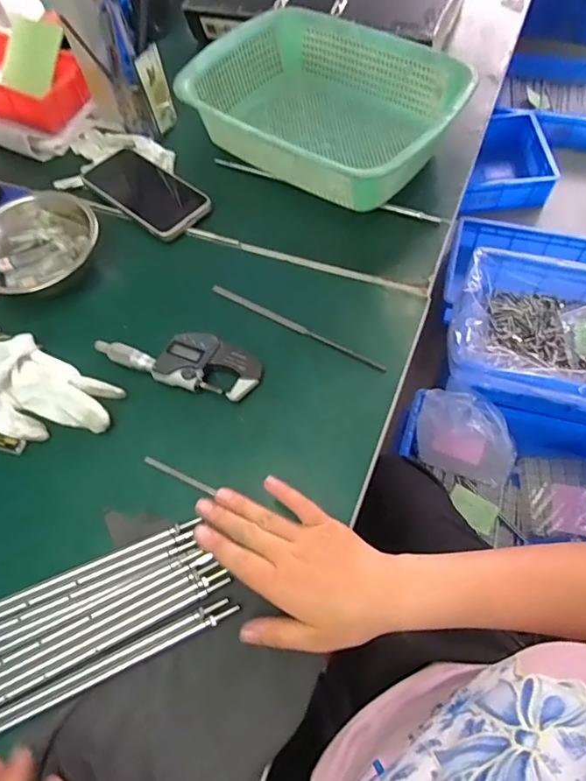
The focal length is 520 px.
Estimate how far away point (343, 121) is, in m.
0.555
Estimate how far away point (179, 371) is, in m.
0.479
